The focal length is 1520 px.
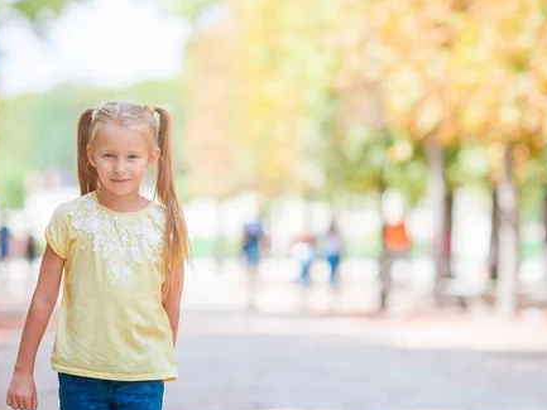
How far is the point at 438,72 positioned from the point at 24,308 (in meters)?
10.6

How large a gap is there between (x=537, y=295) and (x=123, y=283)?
28.0 m

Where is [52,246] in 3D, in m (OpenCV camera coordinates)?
(-0.74, 0.14, 5.07)

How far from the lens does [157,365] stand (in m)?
5.09

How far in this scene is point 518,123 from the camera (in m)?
19.6

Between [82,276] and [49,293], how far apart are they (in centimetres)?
13

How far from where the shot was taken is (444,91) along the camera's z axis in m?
22.4

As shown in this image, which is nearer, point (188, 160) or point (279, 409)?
point (279, 409)

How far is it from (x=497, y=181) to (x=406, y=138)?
124 inches

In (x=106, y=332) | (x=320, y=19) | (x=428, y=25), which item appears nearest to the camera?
(x=106, y=332)

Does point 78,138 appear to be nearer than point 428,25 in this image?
Yes

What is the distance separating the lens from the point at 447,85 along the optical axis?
22163 mm

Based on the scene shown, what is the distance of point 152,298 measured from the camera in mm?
5106

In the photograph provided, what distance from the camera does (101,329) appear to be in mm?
5045

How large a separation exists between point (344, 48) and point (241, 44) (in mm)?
20818

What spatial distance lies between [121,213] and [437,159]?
76.6 feet

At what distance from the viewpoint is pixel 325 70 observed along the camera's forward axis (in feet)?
108

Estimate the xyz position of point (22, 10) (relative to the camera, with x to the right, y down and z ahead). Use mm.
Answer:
(-7090, -5488, 42600)

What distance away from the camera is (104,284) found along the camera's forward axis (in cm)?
504

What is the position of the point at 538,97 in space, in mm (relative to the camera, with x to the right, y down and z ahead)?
(3312, -1341, 18994)

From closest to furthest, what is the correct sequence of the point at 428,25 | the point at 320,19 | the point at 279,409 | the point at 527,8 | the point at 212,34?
the point at 279,409 < the point at 527,8 < the point at 428,25 < the point at 320,19 < the point at 212,34

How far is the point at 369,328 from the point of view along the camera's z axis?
2351 cm

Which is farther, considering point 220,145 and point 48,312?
point 220,145
